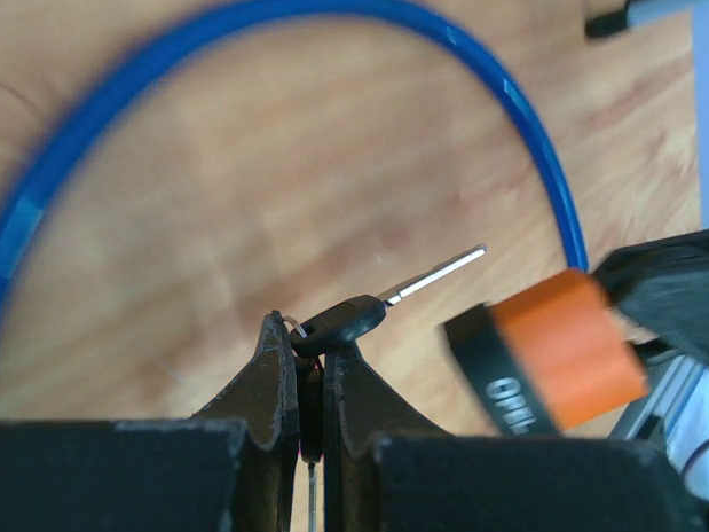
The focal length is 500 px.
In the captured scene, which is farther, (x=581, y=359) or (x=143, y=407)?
(x=143, y=407)

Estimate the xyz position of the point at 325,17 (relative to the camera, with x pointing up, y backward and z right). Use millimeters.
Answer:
(98, -196, -12)

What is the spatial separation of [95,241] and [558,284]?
133mm

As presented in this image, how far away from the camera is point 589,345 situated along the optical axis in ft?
0.429

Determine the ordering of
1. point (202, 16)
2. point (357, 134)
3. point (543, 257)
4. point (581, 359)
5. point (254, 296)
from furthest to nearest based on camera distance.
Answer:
point (543, 257)
point (357, 134)
point (254, 296)
point (202, 16)
point (581, 359)

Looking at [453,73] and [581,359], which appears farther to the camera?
[453,73]

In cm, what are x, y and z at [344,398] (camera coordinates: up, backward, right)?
(-2.3, -8.6, -0.2)

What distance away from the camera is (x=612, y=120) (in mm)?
391

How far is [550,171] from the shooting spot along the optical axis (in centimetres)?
31.6

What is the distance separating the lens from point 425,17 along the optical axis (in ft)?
0.741

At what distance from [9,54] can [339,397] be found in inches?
4.91

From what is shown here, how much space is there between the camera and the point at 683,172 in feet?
1.692

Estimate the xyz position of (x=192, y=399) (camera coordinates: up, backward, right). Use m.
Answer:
(-0.046, -0.167, -0.056)

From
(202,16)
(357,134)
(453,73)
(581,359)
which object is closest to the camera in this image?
(581,359)

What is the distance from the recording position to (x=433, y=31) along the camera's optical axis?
23.3cm

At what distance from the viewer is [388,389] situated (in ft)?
0.306

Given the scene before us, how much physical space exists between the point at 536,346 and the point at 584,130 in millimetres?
280

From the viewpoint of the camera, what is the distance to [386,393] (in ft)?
0.299

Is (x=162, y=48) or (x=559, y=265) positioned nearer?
(x=162, y=48)

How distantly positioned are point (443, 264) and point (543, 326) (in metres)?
0.121

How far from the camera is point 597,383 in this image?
13.3 cm

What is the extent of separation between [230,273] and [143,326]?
3.5 cm

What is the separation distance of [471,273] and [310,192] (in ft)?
0.387
